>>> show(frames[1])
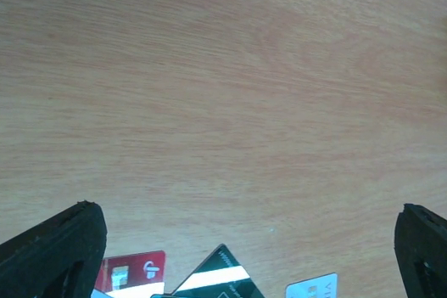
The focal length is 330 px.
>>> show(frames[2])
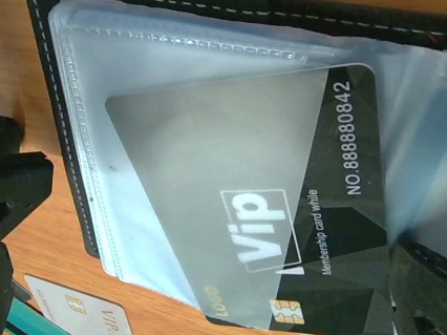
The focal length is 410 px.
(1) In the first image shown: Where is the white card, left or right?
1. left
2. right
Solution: 2
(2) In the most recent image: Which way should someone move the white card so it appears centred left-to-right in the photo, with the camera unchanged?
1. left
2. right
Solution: 2
